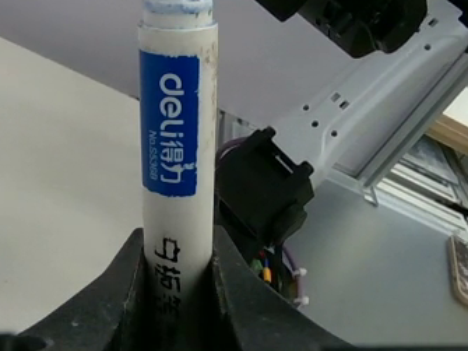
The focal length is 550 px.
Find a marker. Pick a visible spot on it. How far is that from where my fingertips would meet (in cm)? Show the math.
Where the fingertips would meet: pixel (176, 239), depth ≈ 14.9 cm
Marker: pixel (179, 30), depth ≈ 9.5 cm
Ahead = object depth - fingertip depth = 9.5 - 14.9 = -5.4 cm
Right of the fingertips ≈ 0.1 cm
Down from the fingertips ≈ -4.3 cm
Distance = √(ahead² + right² + down²) = √((-5.4)² + 0.1² + (-4.3)²) = 6.9 cm
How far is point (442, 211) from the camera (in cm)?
90.9
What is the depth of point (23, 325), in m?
0.423
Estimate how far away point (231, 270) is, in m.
0.110
